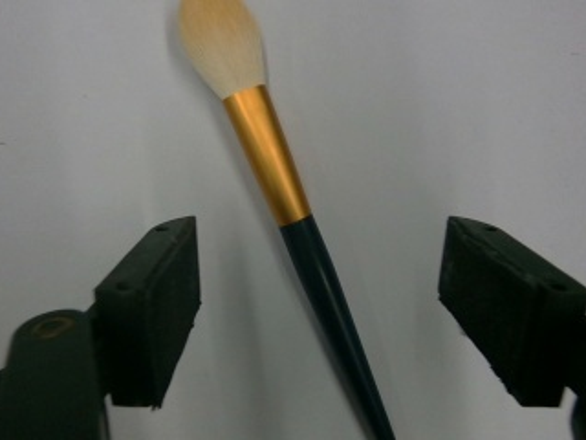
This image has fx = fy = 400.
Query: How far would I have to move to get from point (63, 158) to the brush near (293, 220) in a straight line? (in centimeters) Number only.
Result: 7.6
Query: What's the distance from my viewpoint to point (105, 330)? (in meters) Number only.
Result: 0.065
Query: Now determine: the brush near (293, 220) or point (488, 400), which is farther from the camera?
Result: point (488, 400)
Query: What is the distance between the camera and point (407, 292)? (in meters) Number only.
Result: 0.154
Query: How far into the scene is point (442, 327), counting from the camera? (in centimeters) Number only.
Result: 15.8
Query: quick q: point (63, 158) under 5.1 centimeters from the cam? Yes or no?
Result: no
